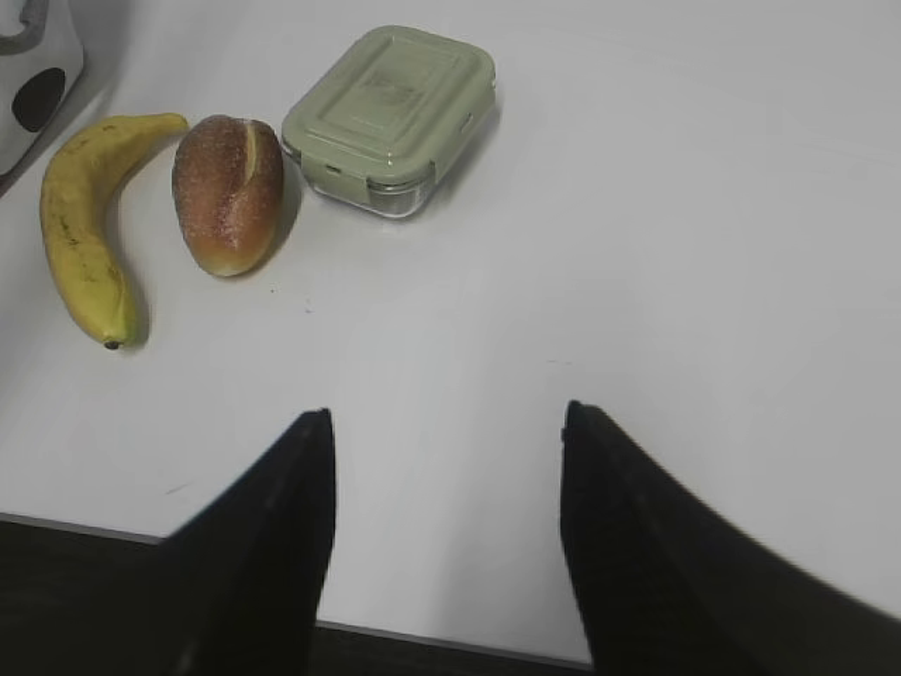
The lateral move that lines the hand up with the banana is 21 cm left.
